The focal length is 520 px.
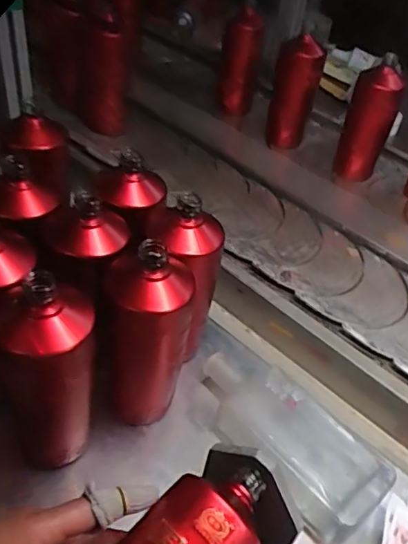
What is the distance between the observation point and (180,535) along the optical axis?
0.349m

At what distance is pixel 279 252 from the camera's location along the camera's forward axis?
0.780 m

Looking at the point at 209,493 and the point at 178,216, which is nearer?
the point at 209,493

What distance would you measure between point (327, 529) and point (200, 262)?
28.9 cm

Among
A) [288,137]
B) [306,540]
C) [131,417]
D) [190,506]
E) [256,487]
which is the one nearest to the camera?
[190,506]

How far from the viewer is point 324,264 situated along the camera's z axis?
30.55 inches

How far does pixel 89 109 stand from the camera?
1.002m

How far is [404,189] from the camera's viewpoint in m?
0.950

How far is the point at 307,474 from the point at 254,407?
0.296 ft

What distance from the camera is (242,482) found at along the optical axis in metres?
0.399

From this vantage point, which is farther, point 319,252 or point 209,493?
point 319,252

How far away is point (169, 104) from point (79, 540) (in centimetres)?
76.1

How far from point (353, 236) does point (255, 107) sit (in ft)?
1.284

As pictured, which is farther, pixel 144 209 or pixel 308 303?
pixel 308 303

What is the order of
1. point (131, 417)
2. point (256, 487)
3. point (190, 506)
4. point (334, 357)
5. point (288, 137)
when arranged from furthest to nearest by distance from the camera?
point (288, 137) > point (334, 357) > point (131, 417) > point (256, 487) > point (190, 506)

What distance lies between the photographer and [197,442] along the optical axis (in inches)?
22.11

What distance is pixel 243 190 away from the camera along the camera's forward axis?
2.911 ft

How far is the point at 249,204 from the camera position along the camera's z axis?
0.860 meters

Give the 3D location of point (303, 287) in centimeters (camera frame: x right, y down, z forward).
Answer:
(14.0, 2.2, 72.2)

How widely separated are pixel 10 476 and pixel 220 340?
11.55 inches

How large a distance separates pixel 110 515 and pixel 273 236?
51.9 cm

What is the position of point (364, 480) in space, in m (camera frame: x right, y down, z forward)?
(0.158, 0.207, 0.507)

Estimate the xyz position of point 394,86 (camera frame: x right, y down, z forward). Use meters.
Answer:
(0.329, -0.321, 0.895)
